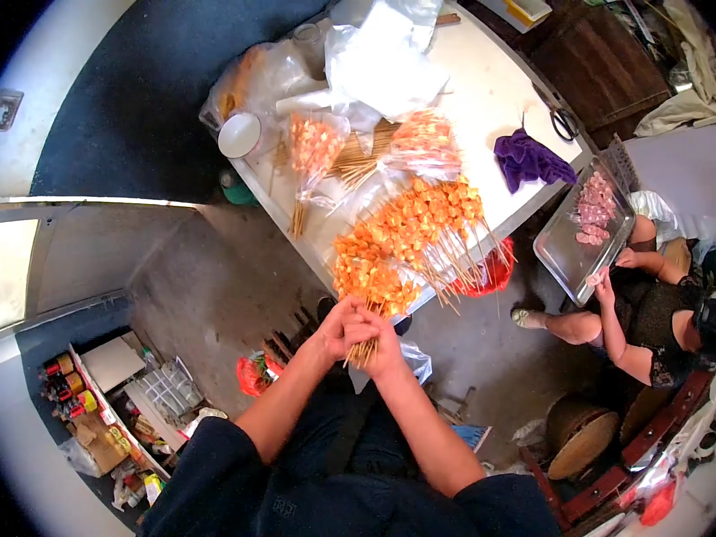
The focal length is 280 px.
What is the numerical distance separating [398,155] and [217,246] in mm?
981

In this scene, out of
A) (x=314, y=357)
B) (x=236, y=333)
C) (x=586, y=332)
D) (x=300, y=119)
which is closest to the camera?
(x=314, y=357)

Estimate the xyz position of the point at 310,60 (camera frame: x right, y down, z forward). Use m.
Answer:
(-0.127, -0.529, 0.544)

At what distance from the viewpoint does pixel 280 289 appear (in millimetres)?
1172

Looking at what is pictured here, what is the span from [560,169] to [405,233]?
1.552 ft

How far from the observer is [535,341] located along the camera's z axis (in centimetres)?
105.6

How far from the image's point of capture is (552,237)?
0.723 m

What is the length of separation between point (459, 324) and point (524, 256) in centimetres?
42.4

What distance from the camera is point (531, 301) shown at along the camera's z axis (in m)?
1.076

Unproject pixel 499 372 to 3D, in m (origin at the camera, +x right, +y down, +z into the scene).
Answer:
(0.661, 0.486, 1.098)

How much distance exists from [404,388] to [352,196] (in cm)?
43.7

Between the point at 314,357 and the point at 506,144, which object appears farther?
the point at 506,144

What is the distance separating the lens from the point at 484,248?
2.009 ft

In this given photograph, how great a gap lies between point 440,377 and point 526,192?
0.897m

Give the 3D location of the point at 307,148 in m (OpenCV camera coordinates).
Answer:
(-0.106, -0.249, 0.527)

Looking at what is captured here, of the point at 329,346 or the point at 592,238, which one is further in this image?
the point at 592,238

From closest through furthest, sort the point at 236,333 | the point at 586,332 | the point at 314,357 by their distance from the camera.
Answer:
the point at 314,357 < the point at 586,332 < the point at 236,333

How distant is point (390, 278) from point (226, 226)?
3.078 ft

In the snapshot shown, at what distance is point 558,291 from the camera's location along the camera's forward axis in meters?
1.028

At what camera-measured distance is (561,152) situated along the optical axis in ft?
1.753

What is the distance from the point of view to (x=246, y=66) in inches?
21.38

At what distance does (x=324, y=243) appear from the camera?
0.635 metres

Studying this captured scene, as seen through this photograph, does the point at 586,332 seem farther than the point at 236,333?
No
